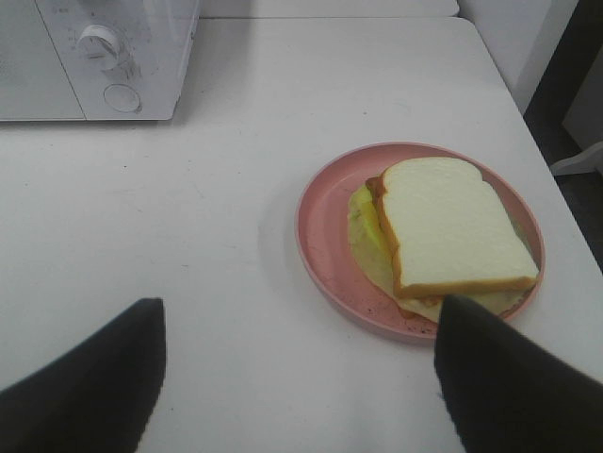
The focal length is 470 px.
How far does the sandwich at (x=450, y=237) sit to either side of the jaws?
Right 12.4 cm

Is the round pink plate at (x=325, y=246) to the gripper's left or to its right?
Right

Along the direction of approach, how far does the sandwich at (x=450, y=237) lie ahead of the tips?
~23.9 cm

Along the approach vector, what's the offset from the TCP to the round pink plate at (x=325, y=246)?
~28.3 cm

